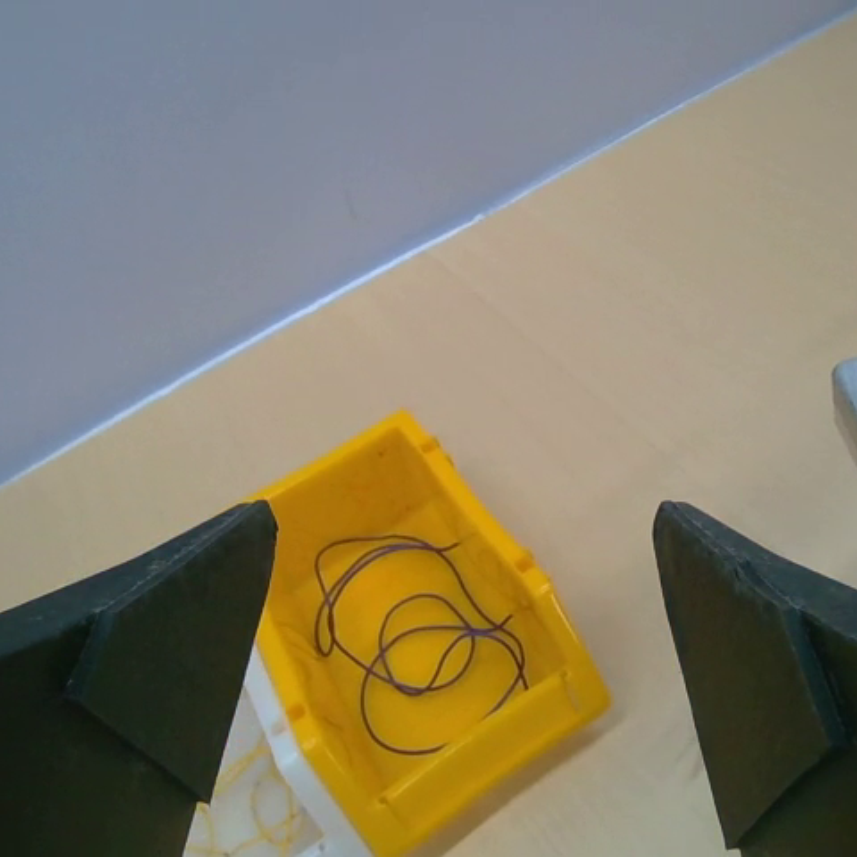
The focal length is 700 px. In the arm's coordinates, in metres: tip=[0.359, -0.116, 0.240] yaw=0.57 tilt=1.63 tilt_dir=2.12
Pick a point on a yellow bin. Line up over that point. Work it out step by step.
Yellow bin: at (447, 757)
Going straight down, the gripper lands at: (584, 804)
Error right in the image ≈ -0.051 m
Error up in the image ≈ 0.009 m
Image right, in the arm's axes = (cos(yaw), sin(yaw)) = (cos(0.57), sin(0.57)) = (0.842, 0.540)
Image up, in the arm's axes = (-sin(yaw), cos(yaw)) = (-0.540, 0.842)
Move = error right × image right + error up × image up = -0.051 × (0.842, 0.540) + 0.009 × (-0.540, 0.842) = (-0.048, -0.020) m
New position = tip + move = (0.359, -0.116) + (-0.048, -0.020) = (0.311, -0.136) m
Distance to move = √((-0.048)² + (-0.020)²) = 0.052 m
Lined up to begin with (within 0.02 m)? 0.052 ≥ 0.02, so no
